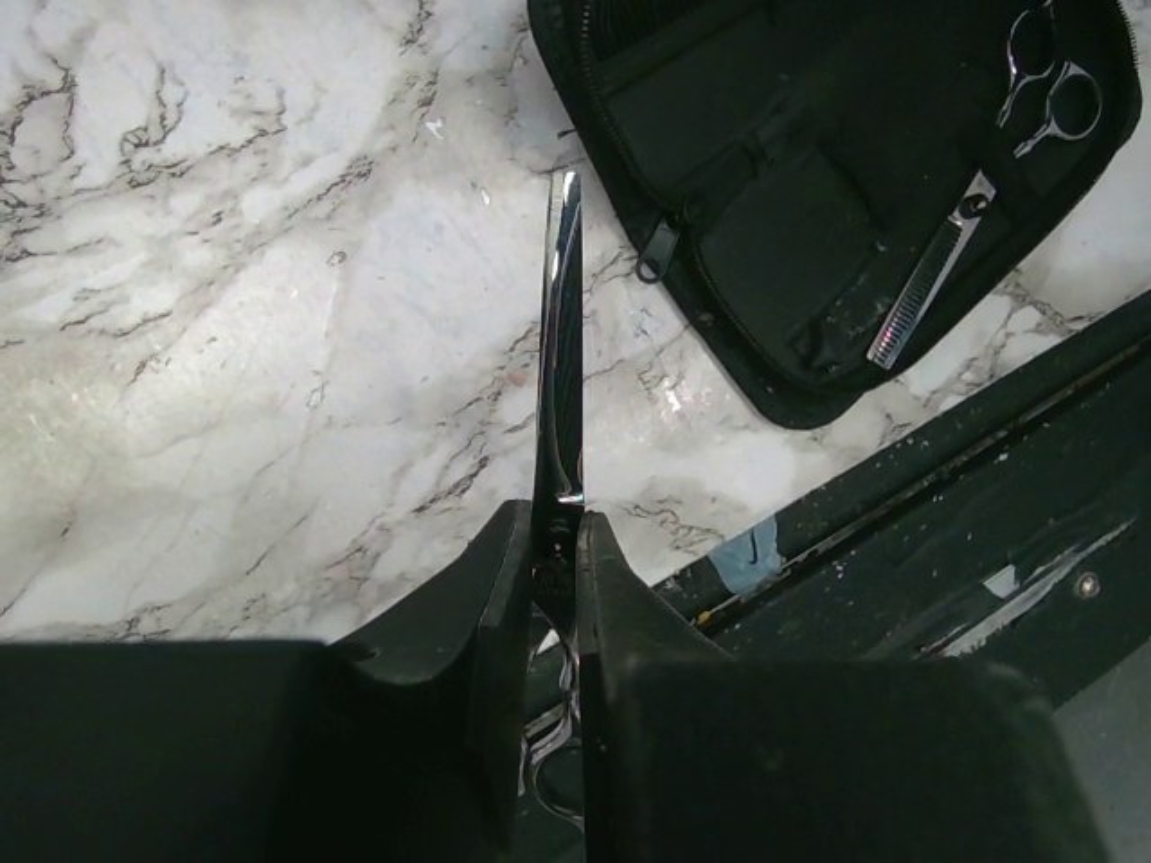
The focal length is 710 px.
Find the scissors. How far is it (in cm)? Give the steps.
Pixel: (558, 502)
Edges: (532, 497), (583, 498)
Apparent span = √((583 − 532)² + (498 − 497)²) = 51 px
Real span ≈ 1.0 cm
Distance = focal length × real span ÷ apparent span = 710 × 1.0 ÷ 51 = 13.9 cm
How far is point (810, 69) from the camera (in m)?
0.246
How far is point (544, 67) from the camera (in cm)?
22.8
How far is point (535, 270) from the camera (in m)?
0.235
